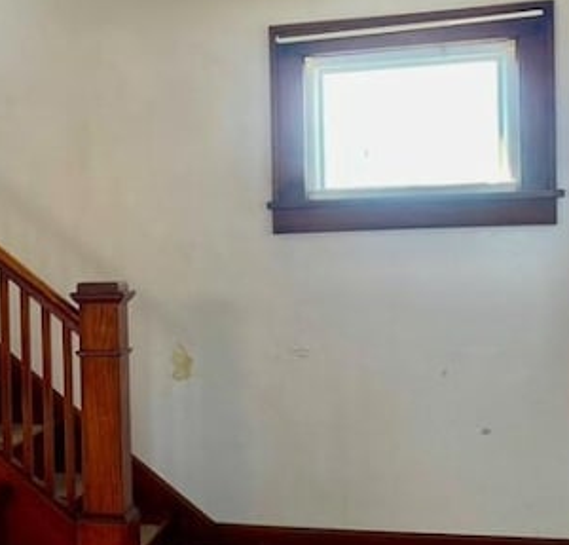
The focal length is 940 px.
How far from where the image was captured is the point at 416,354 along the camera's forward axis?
12.4 ft

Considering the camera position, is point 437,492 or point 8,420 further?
point 437,492

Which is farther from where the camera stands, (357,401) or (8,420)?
(357,401)

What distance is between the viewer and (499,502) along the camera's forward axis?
148 inches

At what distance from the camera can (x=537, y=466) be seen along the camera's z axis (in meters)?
3.72

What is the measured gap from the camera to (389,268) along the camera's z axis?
12.3 ft

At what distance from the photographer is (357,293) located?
379 cm

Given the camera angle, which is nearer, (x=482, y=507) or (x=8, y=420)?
(x=8, y=420)

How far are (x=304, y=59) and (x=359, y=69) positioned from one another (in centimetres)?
22

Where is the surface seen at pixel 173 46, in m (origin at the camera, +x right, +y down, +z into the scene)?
(-0.46, -0.93, 3.87)

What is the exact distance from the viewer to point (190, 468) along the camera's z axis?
390 centimetres

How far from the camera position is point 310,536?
3820 mm

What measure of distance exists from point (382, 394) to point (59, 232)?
1.50 metres

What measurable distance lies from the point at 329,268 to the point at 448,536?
113cm

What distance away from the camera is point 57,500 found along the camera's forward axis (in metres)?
3.09

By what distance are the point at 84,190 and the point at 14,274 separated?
3.06ft

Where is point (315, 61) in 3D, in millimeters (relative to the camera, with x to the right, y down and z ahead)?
(120, -840, 3801)

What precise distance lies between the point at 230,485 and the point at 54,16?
2105mm

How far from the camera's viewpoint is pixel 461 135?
3.73 meters

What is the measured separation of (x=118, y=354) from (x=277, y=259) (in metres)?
1.01

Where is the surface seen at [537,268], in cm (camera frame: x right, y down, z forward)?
(94, -1, 368)
